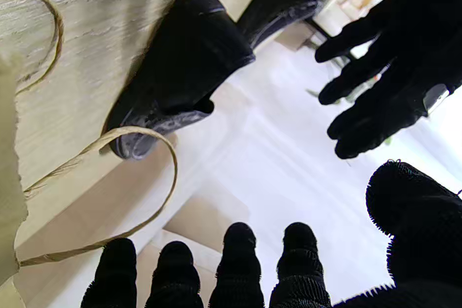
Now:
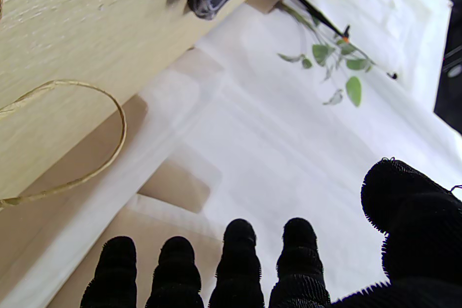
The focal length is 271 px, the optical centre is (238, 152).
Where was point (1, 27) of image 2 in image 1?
[58, 65]
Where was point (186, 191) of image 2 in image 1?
[212, 228]
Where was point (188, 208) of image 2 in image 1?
[213, 247]
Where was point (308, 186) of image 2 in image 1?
[339, 228]
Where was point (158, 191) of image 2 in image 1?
[184, 228]
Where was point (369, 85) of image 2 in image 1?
hidden
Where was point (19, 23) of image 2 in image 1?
[74, 61]
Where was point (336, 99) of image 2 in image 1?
hidden
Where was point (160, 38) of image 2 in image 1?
hidden
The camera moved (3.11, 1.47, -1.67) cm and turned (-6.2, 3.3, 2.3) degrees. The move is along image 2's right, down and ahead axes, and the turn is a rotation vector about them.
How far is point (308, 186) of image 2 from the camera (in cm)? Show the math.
Same point in image 1: (339, 228)
Lens distortion: small
With the camera's turn undone = (339, 228) rotated by (6.2, -3.3, -2.3) degrees = (322, 192)
Parallax in x = 322 − 308 = 14 px
Pixels from centre = 322 − 238 = 84 px
Depth = (focal length × move right − pixels from centre × move ahead) / parallax = (271 × 3.11 − 84 × (-1.67)) / 14 = (842.81 − (-140.28)) / 14 = 983.09 / 14 = 70.2 cm
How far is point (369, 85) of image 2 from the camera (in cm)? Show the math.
Same point in image 1: hidden, so can't triangulate
Depth by eye ≈ 101.3 cm
